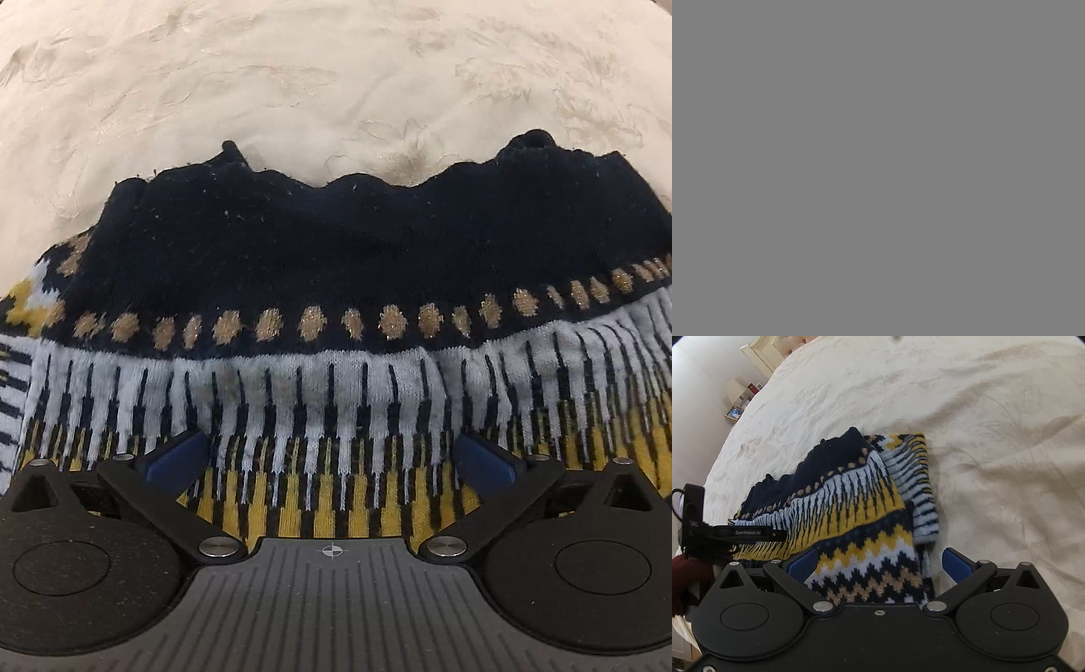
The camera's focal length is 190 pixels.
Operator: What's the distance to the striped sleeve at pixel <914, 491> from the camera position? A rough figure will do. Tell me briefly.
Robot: 199 mm or so.
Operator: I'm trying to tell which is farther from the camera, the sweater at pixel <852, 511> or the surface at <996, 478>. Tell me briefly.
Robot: The sweater at pixel <852, 511>, I'd say.
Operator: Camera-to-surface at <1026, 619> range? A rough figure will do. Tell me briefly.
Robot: It's 40 mm away.
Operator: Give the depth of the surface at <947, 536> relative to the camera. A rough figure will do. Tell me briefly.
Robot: About 177 mm.
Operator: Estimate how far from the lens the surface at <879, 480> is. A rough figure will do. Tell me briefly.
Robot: About 217 mm from the camera.
